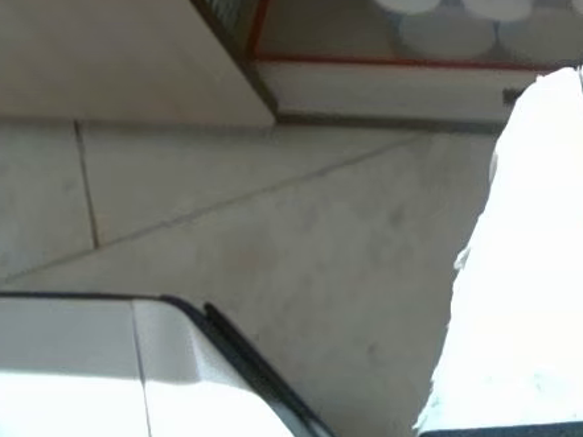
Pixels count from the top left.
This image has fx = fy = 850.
| distance camera to the spot at pixel <147, 28> | 63.0 centimetres |
| the spot at pixel <106, 140> depth estimate | 87.9 centimetres |
| estimated depth of the spot at pixel <113, 169> | 86.9 centimetres |
| the spot at pixel <406, 130> distance to camera | 79.8 centimetres |
| camera range to the spot at pixel <267, 167> | 82.6 centimetres |
| 3D dist the spot at pixel <106, 140> to the spot at pixel <147, 28> | 26.6 centimetres |
